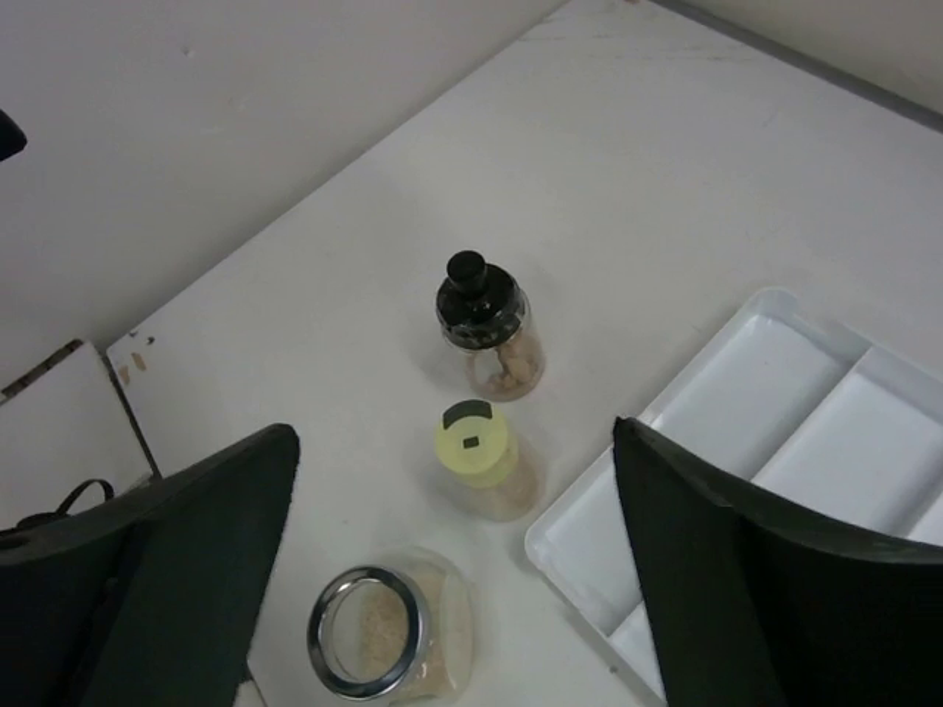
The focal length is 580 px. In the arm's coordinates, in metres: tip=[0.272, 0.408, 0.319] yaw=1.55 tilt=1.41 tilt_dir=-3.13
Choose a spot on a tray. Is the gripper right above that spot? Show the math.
Tray: at (793, 404)
Going straight down, the gripper lands at: (563, 595)
Error right in the picture ≈ 0.171 m
Error up in the picture ≈ 0.119 m
Picture right, in the arm's axes = (cos(yaw), sin(yaw)) = (cos(1.55), sin(1.55)) = (0.021, 1.000)
Picture up, in the arm's axes = (-sin(yaw), cos(yaw)) = (-1.000, 0.021)
Move = error right × picture right + error up × picture up = 0.171 × (0.021, 1.000) + 0.119 × (-1.000, 0.021) = (-0.115, 0.173) m
Goal = tip + move = (0.272, 0.408) + (-0.115, 0.173) = (0.157, 0.581) m
Length of the move = √((-0.115)² + 0.173²) = 0.208 m
Lined up (within 0.02 m)? 0.208 ≥ 0.02, so no
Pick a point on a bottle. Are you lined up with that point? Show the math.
Bottle: at (482, 305)
Going straight down, the gripper lands at: (563, 595)
Error right in the picture ≈ -0.028 m
Error up in the picture ≈ 0.162 m
Picture right, in the arm's axes = (cos(yaw), sin(yaw)) = (cos(1.55), sin(1.55)) = (0.021, 1.000)
Picture up, in the arm's axes = (-sin(yaw), cos(yaw)) = (-1.000, 0.021)
Move = error right × picture right + error up × picture up = -0.028 × (0.021, 1.000) + 0.162 × (-1.000, 0.021) = (-0.163, -0.025) m
Goal = tip + move = (0.272, 0.408) + (-0.163, -0.025) = (0.109, 0.383) m
Length of the move = √((-0.163)² + (-0.025)²) = 0.165 m
Lined up (within 0.02 m)? 0.165 ≥ 0.02, so no
